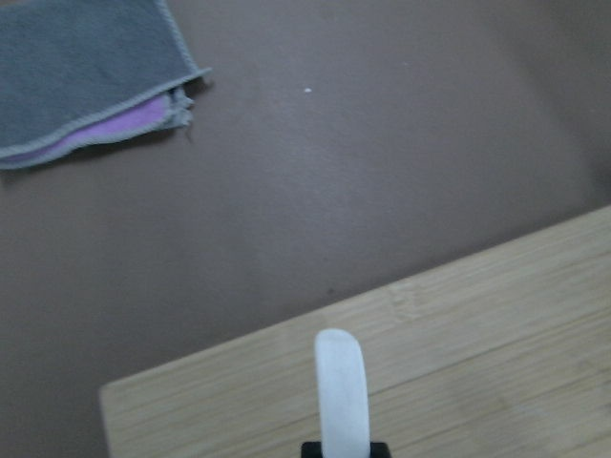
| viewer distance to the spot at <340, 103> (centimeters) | 26.3 |
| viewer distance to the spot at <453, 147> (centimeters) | 24.8 |
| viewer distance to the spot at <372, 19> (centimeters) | 28.5 |
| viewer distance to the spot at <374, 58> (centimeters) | 27.4 |
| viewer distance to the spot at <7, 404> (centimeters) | 21.1 |
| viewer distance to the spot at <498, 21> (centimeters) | 27.9 |
